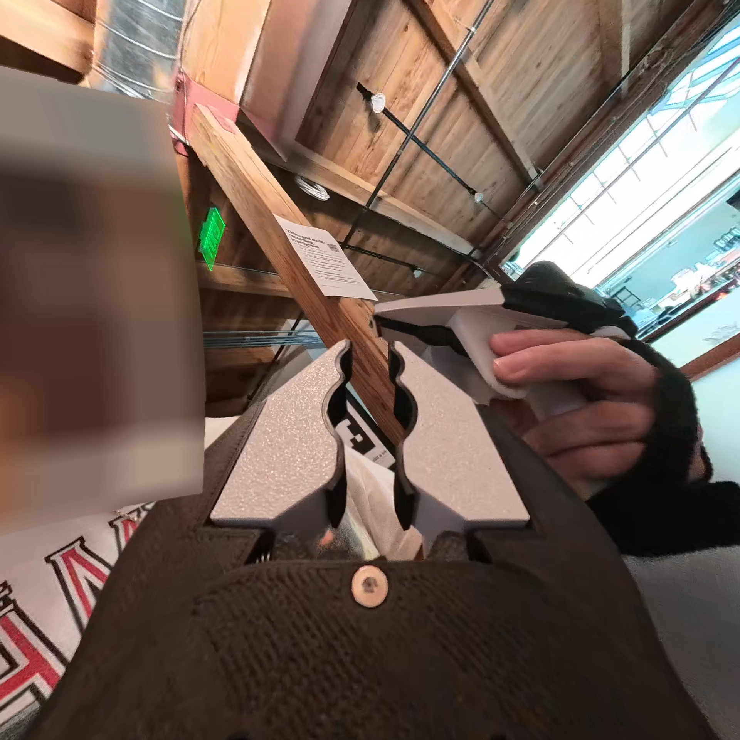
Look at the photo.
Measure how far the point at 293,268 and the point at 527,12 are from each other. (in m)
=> 3.519 m
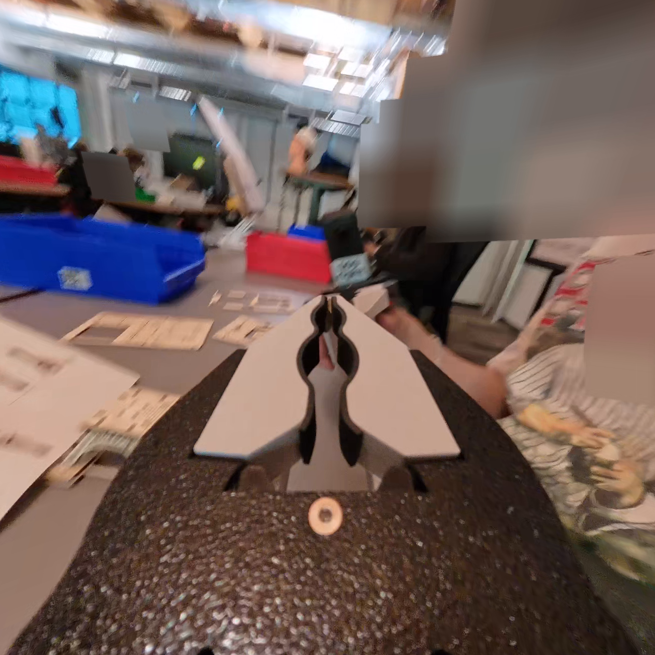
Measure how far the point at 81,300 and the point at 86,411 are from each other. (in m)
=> 0.322 m
